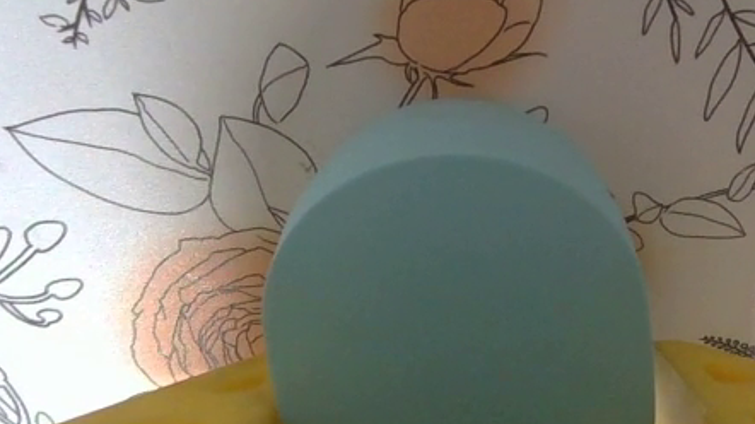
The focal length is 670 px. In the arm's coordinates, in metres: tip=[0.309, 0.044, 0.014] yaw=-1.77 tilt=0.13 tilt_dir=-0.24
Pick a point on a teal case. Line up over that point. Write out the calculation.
Teal case: at (458, 308)
Going straight down, the gripper lands at: (484, 375)
Offset right in the image ≈ -0.003 m
Offset up in the image ≈ 0.022 m
Image right, in the arm's axes = (cos(yaw), sin(yaw)) = (cos(-1.77), sin(-1.77)) = (-0.198, -0.980)
Image up, in the arm's axes = (-sin(yaw), cos(yaw)) = (0.980, -0.198)
Move = offset right × image right + offset up × image up = -0.003 × (-0.198, -0.980) + 0.022 × (0.980, -0.198) = (0.022, -0.001) m
Goal = tip + move = (0.309, 0.044) + (0.022, -0.001) = (0.331, 0.043) m
Length of the move = √(0.022² + (-0.001)²) = 0.022 m
Lined up already (within 0.02 m)? 0.022 ≥ 0.02, so no
